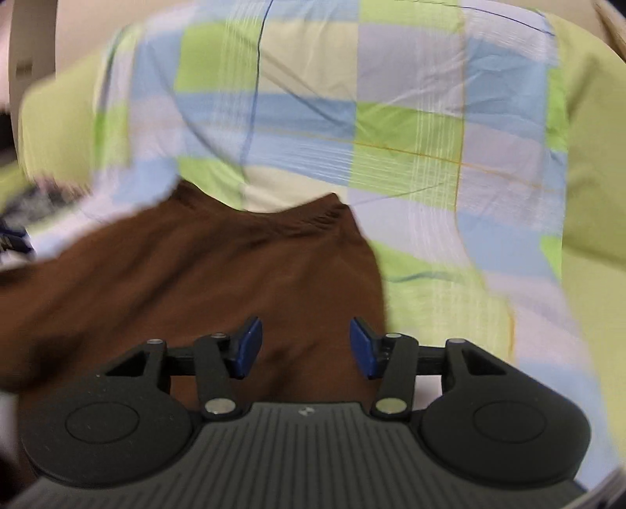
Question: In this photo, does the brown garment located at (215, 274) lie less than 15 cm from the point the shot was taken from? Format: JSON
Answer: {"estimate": false}

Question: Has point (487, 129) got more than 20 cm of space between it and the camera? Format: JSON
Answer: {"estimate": true}

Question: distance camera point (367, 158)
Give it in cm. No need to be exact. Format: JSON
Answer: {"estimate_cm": 40}

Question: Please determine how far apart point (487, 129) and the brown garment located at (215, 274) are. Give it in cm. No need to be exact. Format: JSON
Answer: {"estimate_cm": 38}

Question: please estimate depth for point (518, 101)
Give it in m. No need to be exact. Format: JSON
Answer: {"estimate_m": 0.28}

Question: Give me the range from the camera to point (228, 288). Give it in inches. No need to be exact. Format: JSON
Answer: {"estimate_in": 10}

